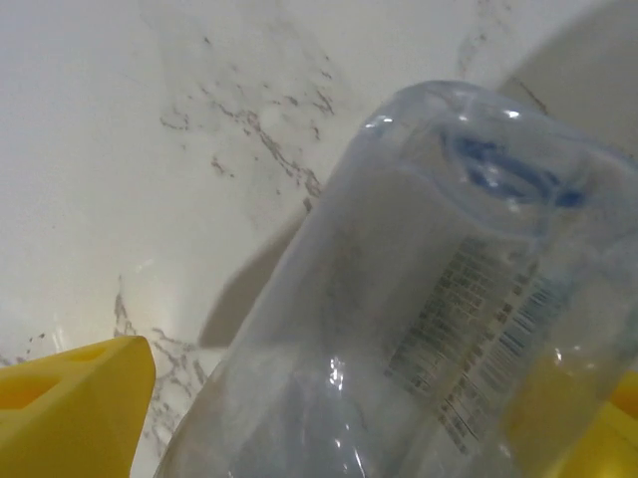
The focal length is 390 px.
1. What is the depth value of point (238, 449)?
9.5 cm.
2. What is the depth value of point (136, 118)?
9.0 cm.
3. What is the depth value of point (340, 260)?
9.0 cm.
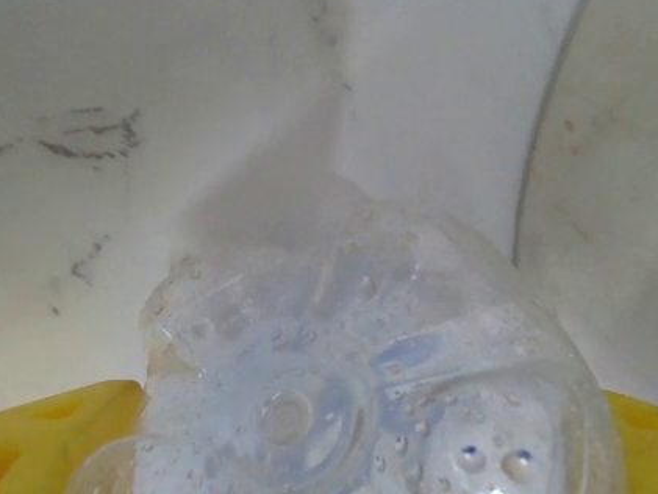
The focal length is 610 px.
4. What is the depth value of point (549, 422)?
6.9 cm.
5. What is the depth value of point (368, 32)?
10.3 cm.
6. What is the depth value of point (111, 24)?
7.8 cm.
